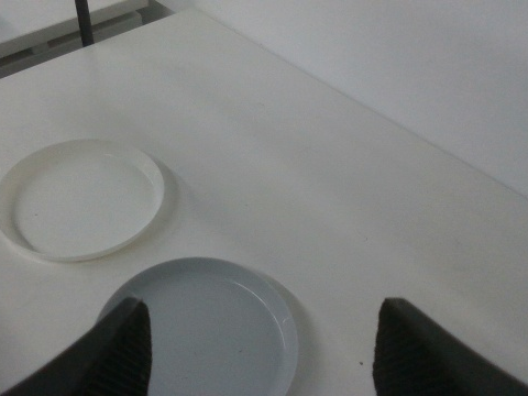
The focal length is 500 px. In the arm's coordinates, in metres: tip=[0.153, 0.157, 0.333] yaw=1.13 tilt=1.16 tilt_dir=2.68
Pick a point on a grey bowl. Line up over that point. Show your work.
Grey bowl: pixel (202, 323)
Spot straight below the gripper: below the image
Offset right in the image ≈ -0.029 m
Offset up in the image ≈ 0.202 m
Image right, in the arm's axes = (cos(yaw), sin(yaw)) = (cos(1.13), sin(1.13)) = (0.427, 0.904)
Image up, in the arm's axes = (-sin(yaw), cos(yaw)) = (-0.904, 0.427)
Move = offset right × image right + offset up × image up = -0.029 × (0.427, 0.904) + 0.202 × (-0.904, 0.427) = (-0.195, 0.060) m
Target = tip + move = (0.153, 0.157) + (-0.195, 0.060) = (-0.042, 0.217) m
Length of the move = √((-0.195)² + 0.060²) = 0.204 m
Already lined up (within 0.02 m)? 0.204 ≥ 0.02, so no
